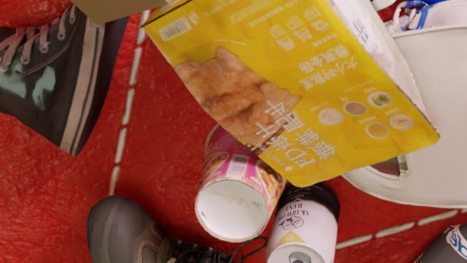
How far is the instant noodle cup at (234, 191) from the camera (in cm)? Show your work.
Edge pixels: (250, 150), (208, 234)
True size ≈ 9.1 cm
Size in pixels = √((250 - 208)² + (234 - 150)²) = 94 px
Focal length ≈ 870 px
Distance from the camera = focal length × true size / size in pixels = 870 × 9.1 / 94 = 84.2 cm
